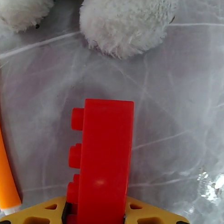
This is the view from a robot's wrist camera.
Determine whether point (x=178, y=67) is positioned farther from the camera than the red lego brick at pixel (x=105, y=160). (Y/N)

Y

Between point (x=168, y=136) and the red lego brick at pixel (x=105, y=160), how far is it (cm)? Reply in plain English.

Roughly 4.5 centimeters.

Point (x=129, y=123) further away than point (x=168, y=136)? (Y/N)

N

